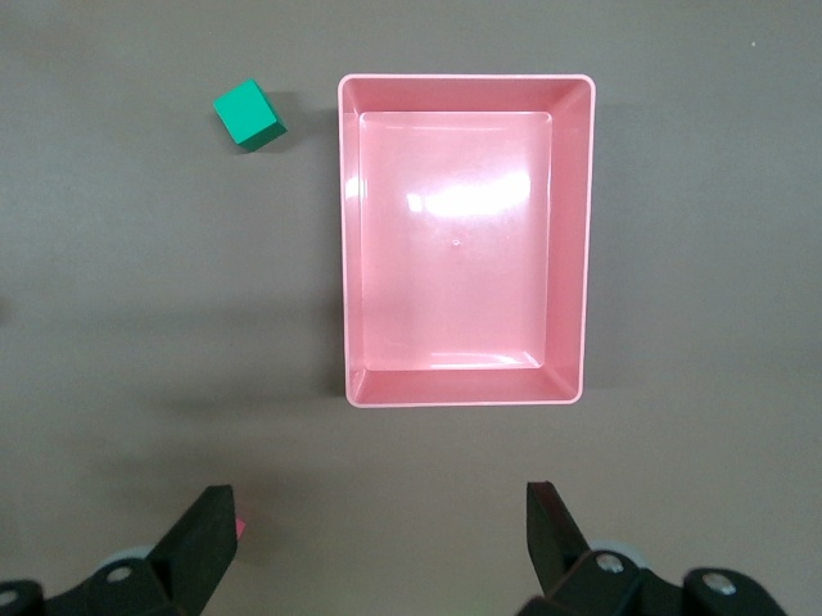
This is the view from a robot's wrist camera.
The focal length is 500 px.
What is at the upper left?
A green cube
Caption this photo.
Robot gripper above a cube and a pink tray
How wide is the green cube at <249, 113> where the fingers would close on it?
2.1 inches
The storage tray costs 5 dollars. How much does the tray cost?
The tray costs 5 dollars.
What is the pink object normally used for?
It is normally used for holding or storing small items.
